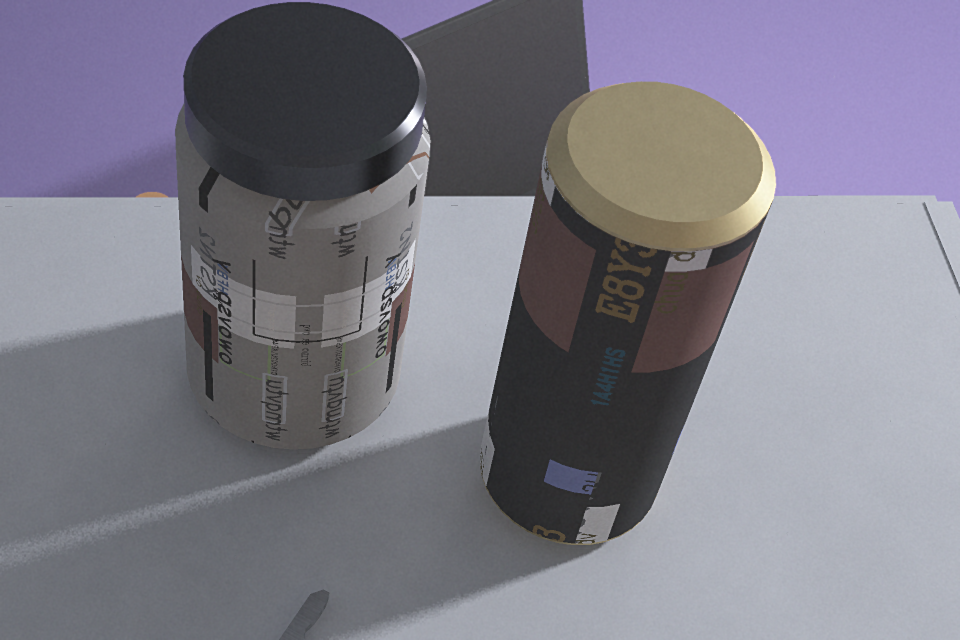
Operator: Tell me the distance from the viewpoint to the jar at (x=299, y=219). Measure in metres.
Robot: 0.36 metres
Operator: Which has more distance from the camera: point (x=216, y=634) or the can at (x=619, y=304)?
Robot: point (x=216, y=634)
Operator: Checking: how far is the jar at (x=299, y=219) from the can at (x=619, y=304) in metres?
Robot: 0.08 metres
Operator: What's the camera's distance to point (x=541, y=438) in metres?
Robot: 0.39 metres
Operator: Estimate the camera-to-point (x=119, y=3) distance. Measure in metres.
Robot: 1.42 metres
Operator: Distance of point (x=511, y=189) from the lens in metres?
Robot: 1.29 metres
